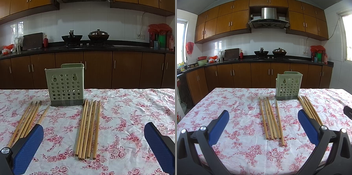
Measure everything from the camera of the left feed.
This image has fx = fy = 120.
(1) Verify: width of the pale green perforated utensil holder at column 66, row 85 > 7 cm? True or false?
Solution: True
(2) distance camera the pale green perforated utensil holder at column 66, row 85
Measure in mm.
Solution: 413 mm
